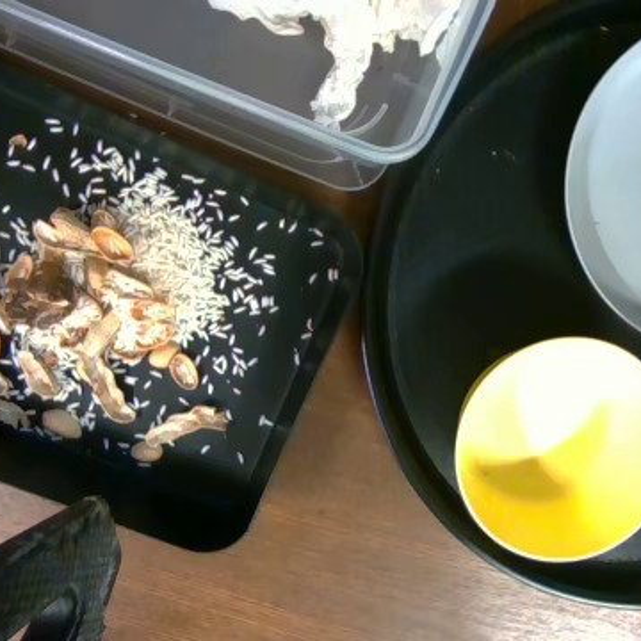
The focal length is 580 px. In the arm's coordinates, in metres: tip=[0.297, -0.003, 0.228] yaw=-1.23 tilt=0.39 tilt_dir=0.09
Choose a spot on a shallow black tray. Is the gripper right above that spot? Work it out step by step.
Shallow black tray: pixel (184, 499)
Where the gripper would land: (359, 349)
Offset right in the image ≈ -0.097 m
Offset up in the image ≈ -0.086 m
Image right, in the arm's axes = (cos(yaw), sin(yaw)) = (cos(-1.23), sin(-1.23)) = (0.334, -0.942)
Image up, in the arm's axes = (-sin(yaw), cos(yaw)) = (0.942, 0.334)
Move = offset right × image right + offset up × image up = -0.097 × (0.334, -0.942) + (-0.086) × (0.942, 0.334) = (-0.113, 0.063) m
Target = tip + move = (0.297, -0.003) + (-0.113, 0.063) = (0.184, 0.060) m
Length of the move = √((-0.113)² + 0.063²) = 0.129 m
Lined up (within 0.02 m)? 0.129 ≥ 0.02, so no
